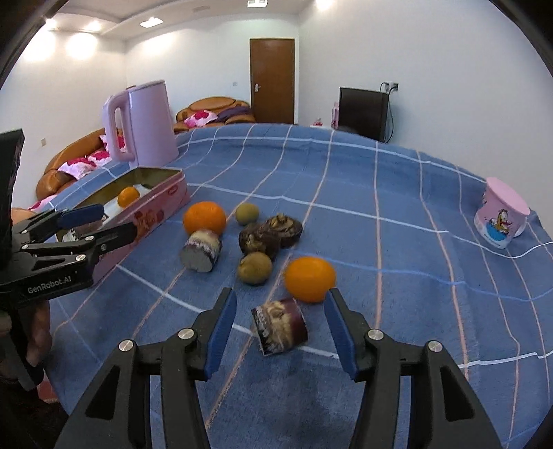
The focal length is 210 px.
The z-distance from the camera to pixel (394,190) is 315 millimeters.
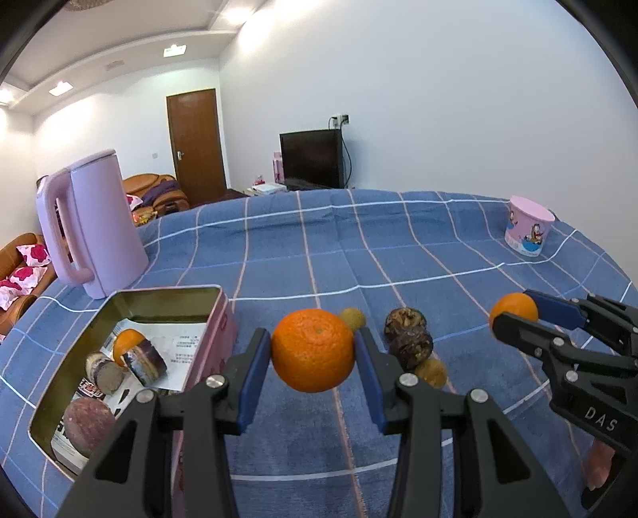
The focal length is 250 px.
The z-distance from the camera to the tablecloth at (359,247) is 354 millimeters.
